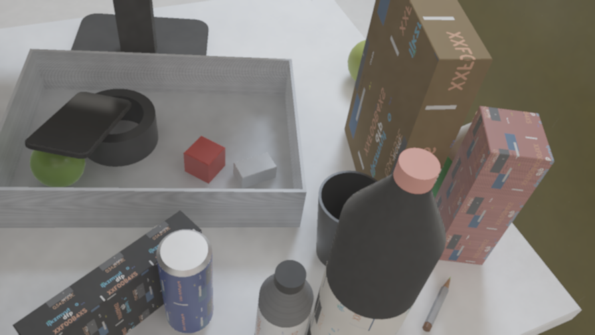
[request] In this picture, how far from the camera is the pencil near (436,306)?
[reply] approx. 65 centimeters
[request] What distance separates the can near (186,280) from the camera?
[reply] approx. 51 centimeters
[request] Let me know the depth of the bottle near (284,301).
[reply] approx. 51 centimeters
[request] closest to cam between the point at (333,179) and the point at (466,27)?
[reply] the point at (466,27)
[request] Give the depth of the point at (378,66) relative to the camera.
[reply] approx. 67 centimeters
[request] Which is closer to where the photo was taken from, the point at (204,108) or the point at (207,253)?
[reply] the point at (207,253)
